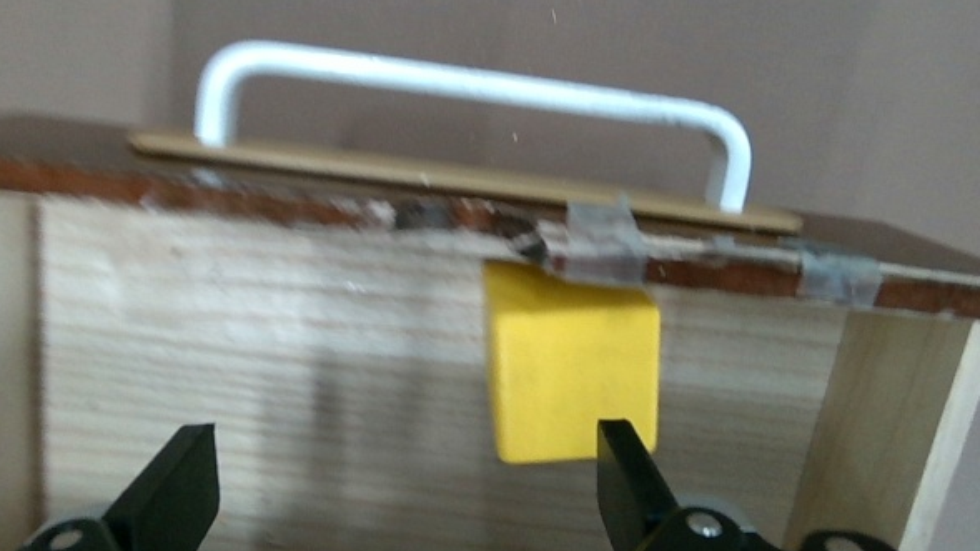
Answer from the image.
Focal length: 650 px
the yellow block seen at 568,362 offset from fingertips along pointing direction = 1.9 cm.
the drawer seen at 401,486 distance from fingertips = 9.9 cm.
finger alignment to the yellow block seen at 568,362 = 4.4 cm to the right, then 1.2 cm up.
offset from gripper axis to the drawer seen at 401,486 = 0.8 cm to the left, then 6.1 cm down.
